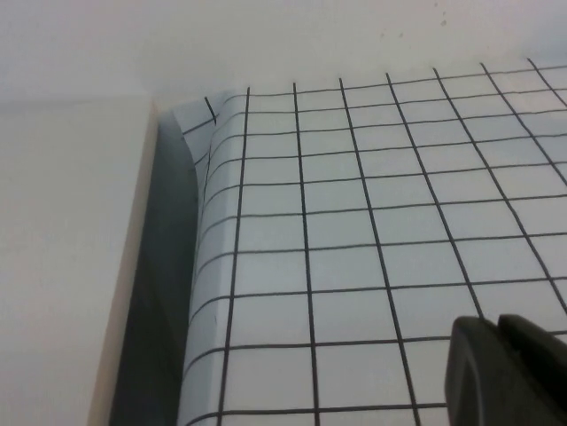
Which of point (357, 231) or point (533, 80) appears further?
point (533, 80)

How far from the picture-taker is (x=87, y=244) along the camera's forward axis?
1.363 ft

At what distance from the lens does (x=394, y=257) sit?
0.369 m

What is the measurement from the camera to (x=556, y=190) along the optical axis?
0.412 m

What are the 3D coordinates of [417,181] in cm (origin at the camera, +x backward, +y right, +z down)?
(-43.8, 11.2, -3.2)

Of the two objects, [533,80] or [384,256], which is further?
[533,80]

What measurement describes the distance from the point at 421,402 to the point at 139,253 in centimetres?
26.1

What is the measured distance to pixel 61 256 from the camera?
0.406m

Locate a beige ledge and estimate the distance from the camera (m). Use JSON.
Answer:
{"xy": [71, 248], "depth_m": 0.412}

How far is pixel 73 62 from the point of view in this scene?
0.585m

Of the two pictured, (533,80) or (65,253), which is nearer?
(65,253)

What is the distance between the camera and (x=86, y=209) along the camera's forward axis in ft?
1.485

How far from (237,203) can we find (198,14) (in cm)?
23.8

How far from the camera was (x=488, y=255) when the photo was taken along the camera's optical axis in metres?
0.364

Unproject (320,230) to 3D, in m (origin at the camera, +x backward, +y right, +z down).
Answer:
(-0.399, 0.030, 0.008)

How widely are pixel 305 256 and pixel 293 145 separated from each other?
0.155 m

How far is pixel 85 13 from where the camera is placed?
0.552m

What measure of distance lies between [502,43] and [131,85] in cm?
41.2
